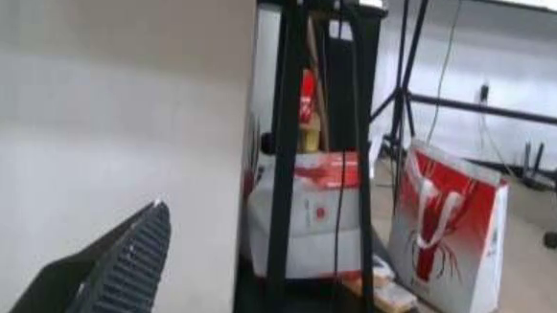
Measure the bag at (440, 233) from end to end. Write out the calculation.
Actual size ≈ 29.8 cm
Edge pixels: (392, 224), (502, 245)
Size in pixels = √((502 - 392)² + (245 - 224)²) = 112 px
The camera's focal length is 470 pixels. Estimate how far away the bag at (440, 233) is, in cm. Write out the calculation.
Depth = focal length · actual size / size in pixels = 470 · 29.8 / 112 = 125.1 cm
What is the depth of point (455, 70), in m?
2.91
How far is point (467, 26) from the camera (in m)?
2.86
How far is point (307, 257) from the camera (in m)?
1.01
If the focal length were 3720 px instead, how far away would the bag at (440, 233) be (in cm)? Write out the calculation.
Depth = focal length · actual size / size in pixels = 3720 · 29.8 / 112 = 989.8 cm
